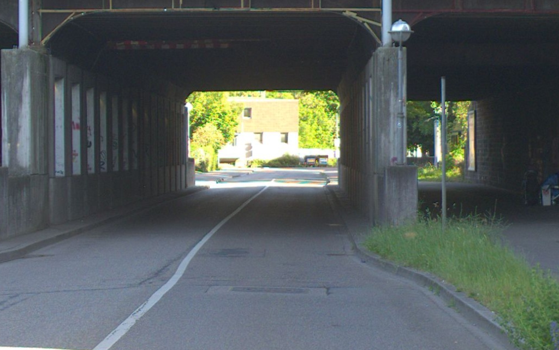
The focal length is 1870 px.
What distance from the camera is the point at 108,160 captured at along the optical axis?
50.7 meters

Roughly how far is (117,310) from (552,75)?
1581 inches

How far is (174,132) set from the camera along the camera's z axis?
71.2m

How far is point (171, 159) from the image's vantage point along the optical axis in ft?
233

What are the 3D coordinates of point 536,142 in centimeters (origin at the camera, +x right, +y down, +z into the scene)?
(945, -120, 6872)

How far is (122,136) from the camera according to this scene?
53839mm

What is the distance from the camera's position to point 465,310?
21.0 metres

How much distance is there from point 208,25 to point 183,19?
2.19m

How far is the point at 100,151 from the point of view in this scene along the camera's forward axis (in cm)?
4793

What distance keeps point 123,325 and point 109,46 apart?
105 feet

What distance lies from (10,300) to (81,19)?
20782 mm

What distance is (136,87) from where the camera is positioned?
5697 cm

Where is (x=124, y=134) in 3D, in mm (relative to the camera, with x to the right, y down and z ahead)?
(-4459, -1146, 53892)

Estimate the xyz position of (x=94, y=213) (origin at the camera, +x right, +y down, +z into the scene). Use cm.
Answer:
(-458, 94, 4648)

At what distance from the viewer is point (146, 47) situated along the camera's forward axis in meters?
50.9

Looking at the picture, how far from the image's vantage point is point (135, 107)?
187 feet
